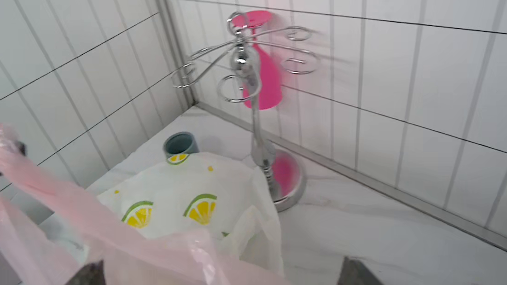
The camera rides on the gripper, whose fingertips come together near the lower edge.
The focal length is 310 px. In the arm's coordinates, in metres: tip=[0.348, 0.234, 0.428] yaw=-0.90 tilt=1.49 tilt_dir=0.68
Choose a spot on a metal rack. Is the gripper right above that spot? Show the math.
Metal rack: pixel (248, 66)
Going straight down, the gripper lands: below the picture
Error right in the picture ≈ 0.020 m
Error up in the picture ≈ 0.392 m
Picture right, in the arm's axes = (cos(yaw), sin(yaw)) = (cos(-0.90), sin(-0.90)) = (0.622, -0.783)
Picture up, in the arm's axes = (-sin(yaw), cos(yaw)) = (0.783, 0.622)
Move = error right × picture right + error up × picture up = 0.020 × (0.622, -0.783) + 0.392 × (0.783, 0.622) = (0.319, 0.228) m
Goal = tip + move = (0.348, 0.234) + (0.319, 0.228) = (0.667, 0.462) m
Distance to move = √(0.319² + 0.228²) = 0.392 m
Lined up (within 0.02 m)? 0.392 ≥ 0.02, so no
